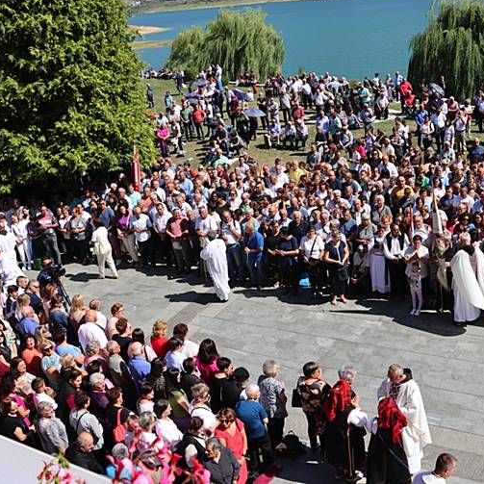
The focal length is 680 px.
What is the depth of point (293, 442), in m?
8.172
